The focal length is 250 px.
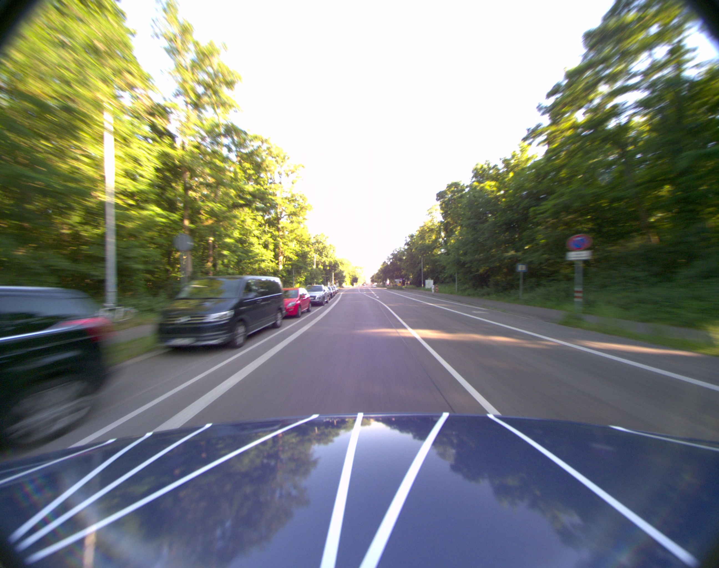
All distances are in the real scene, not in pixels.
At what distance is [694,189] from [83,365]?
2194cm

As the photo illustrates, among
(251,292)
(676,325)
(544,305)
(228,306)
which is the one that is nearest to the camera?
(228,306)

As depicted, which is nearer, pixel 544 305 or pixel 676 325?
pixel 676 325

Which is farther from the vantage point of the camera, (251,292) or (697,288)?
(697,288)

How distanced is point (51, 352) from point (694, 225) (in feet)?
72.0

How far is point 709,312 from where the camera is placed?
8.92 meters

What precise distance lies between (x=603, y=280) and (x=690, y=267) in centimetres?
308

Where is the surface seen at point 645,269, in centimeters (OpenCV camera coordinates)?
(1485, -87, 1318)

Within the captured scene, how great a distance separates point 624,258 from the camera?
45.3 feet

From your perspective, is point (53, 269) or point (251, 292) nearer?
point (251, 292)

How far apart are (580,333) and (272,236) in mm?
34002

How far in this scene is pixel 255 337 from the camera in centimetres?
849

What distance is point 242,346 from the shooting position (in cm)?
664

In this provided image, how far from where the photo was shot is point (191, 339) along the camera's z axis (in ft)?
18.8

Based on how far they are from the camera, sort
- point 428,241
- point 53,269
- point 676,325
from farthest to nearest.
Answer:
point 428,241 > point 676,325 > point 53,269

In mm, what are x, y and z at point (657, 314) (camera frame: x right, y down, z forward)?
(11834, 1094, 10059)

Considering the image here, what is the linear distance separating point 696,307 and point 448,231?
3809 cm

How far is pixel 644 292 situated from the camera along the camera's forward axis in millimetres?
11492

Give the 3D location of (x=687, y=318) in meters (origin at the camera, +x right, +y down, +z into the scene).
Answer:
(11.41, 1.09, 8.83)

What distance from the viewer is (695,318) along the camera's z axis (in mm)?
8872

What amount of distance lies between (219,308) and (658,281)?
64.1 feet

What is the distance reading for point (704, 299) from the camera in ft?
30.8

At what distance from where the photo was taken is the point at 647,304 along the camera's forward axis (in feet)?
35.7
